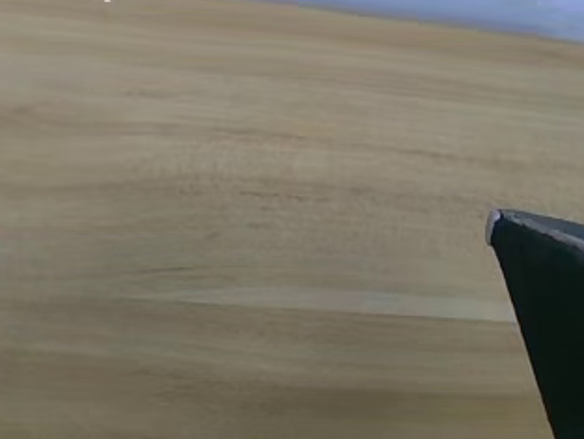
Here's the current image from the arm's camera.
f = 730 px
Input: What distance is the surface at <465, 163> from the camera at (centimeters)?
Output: 21.8 cm
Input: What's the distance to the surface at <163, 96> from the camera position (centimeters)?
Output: 20.2 cm
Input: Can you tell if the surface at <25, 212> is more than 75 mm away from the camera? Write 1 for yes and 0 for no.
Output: 1
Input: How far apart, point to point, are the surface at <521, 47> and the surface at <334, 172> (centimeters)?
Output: 10.4 cm
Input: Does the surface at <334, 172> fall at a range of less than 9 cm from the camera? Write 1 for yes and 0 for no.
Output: 0
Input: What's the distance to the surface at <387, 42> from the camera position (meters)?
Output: 0.243 m
